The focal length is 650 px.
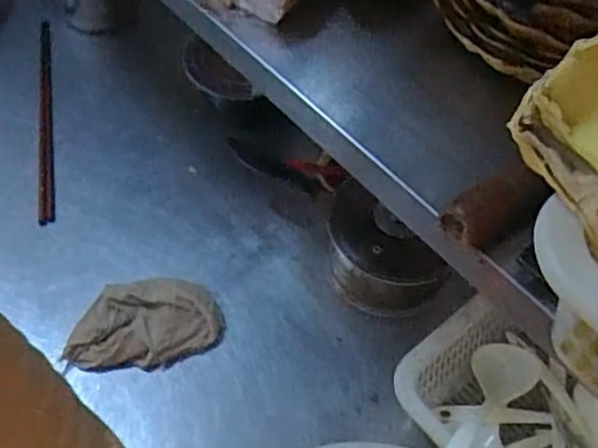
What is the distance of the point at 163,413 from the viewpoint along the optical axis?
721mm

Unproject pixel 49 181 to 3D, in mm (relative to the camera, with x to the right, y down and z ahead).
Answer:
(-337, -58, 868)

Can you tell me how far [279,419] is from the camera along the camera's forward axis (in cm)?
72.4

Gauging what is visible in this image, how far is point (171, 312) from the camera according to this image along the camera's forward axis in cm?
75.7

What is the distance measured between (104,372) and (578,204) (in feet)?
1.932

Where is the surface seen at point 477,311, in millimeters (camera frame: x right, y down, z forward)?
(187, 90, 707)

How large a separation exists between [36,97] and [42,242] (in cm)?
26.1

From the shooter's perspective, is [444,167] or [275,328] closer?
[444,167]

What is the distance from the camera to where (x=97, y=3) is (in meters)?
0.973

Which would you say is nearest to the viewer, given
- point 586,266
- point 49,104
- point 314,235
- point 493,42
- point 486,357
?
point 586,266

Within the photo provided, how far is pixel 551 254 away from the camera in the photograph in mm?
278

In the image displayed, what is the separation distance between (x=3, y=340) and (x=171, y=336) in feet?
1.070

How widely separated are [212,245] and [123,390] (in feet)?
0.676

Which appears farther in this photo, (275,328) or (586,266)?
(275,328)

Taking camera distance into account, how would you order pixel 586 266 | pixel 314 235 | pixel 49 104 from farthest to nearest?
1. pixel 49 104
2. pixel 314 235
3. pixel 586 266

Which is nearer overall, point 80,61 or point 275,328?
point 275,328

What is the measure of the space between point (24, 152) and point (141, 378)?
383 millimetres

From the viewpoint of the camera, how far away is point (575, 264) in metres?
0.274

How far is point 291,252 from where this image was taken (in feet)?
2.742

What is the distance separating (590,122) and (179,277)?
1.988ft

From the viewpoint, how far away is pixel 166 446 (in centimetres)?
70.3

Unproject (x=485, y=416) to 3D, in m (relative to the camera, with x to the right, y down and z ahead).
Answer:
(0.195, 0.200, 0.716)

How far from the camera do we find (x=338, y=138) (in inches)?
17.49
